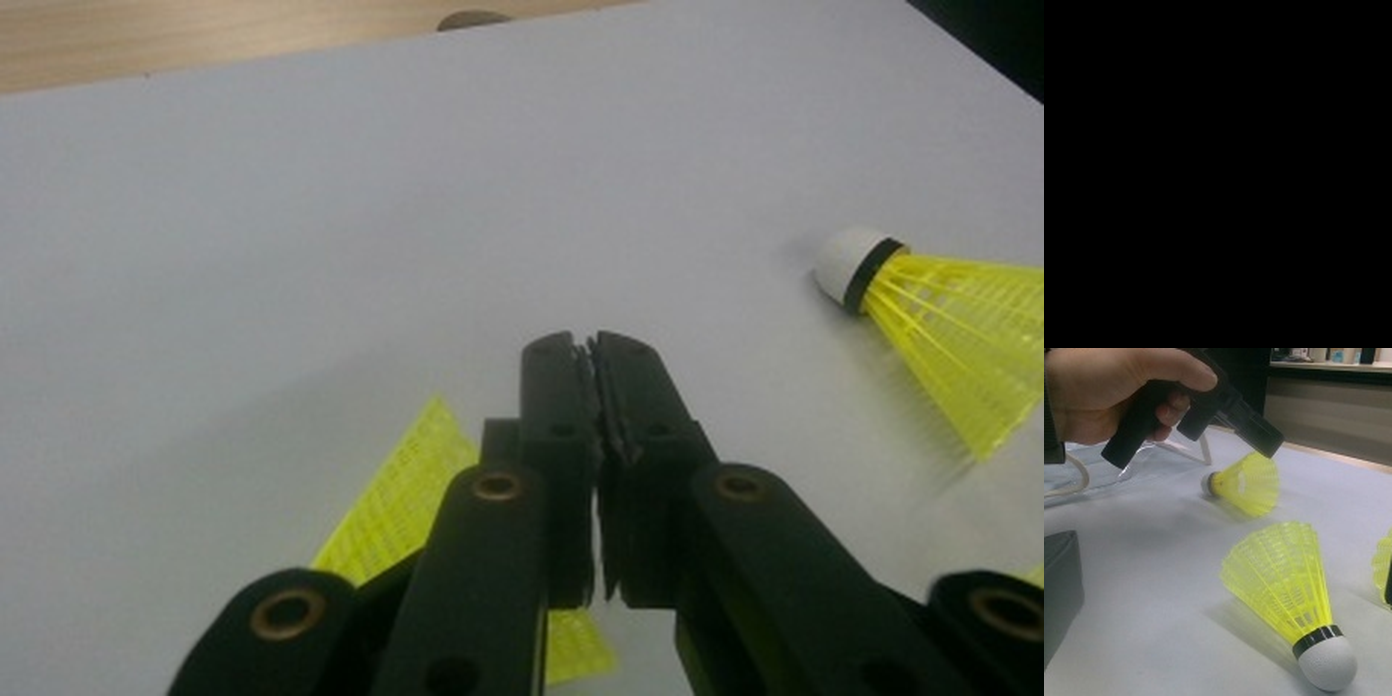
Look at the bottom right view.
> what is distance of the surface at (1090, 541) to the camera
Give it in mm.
Approximately 280 millimetres
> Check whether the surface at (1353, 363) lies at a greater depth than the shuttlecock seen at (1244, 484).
Yes
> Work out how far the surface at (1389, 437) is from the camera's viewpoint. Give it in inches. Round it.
Approximately 55 inches
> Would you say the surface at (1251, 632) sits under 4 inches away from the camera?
No
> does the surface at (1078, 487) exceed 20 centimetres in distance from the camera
Yes
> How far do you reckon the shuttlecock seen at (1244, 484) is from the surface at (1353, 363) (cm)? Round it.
Approximately 141 centimetres
